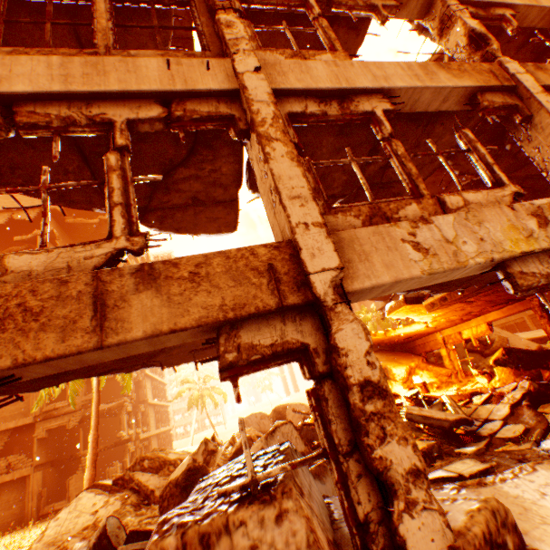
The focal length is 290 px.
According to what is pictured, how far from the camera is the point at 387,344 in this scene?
54.6 ft

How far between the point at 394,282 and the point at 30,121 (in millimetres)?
4243

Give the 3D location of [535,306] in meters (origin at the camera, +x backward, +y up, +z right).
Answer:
(-10.01, -1.09, 8.98)

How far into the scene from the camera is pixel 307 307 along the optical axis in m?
2.75

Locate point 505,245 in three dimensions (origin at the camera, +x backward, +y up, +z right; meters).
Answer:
(-3.40, 0.35, 2.70)

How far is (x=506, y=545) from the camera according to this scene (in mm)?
2123

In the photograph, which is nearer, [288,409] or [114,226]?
[114,226]

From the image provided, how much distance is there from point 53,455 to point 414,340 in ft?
87.2

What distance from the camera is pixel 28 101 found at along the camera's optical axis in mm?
3228

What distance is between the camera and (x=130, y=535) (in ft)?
15.4

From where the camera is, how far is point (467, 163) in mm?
8046

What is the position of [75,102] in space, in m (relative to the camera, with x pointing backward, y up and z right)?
(-3.34, 2.01, -2.32)

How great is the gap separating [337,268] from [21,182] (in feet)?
16.4

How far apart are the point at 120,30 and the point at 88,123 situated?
3.66 meters

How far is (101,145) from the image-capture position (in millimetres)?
4319

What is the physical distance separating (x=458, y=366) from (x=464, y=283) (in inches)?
402

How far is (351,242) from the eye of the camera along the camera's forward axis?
3.04 meters

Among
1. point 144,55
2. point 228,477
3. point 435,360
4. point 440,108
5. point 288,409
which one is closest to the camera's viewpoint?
point 228,477

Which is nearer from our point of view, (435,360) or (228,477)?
(228,477)

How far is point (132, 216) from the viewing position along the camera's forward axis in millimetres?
2922

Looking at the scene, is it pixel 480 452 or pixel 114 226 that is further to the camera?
pixel 480 452

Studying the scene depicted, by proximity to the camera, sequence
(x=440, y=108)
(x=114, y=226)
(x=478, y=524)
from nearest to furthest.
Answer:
1. (x=478, y=524)
2. (x=114, y=226)
3. (x=440, y=108)

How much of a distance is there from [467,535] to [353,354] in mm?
1386
